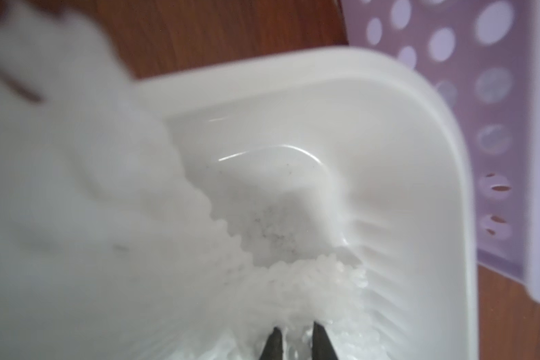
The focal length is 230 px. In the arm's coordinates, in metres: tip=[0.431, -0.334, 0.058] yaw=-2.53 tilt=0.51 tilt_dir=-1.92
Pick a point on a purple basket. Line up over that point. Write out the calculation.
Purple basket: pixel (501, 48)
Going straight down, the gripper lands at: (299, 332)
Error right in the picture ~ 0.034 m
Error up in the picture ~ 0.090 m
Picture right, in the arm's axes = (cos(yaw), sin(yaw)) = (cos(-2.53), sin(-2.53)) = (-0.819, -0.574)
Picture up, in the arm's axes = (-sin(yaw), cos(yaw)) = (0.574, -0.819)
Move = error right * picture right + error up * picture up = 0.034 * (-0.819, -0.574) + 0.090 * (0.574, -0.819) = (0.024, -0.093) m
Target = tip + move = (0.431, -0.334) + (0.024, -0.093) = (0.455, -0.427) m
Distance to move = sqrt(0.024**2 + (-0.093)**2) = 0.096 m
Lined up before the move (within 0.02 m)? 0.096 >= 0.02, so no
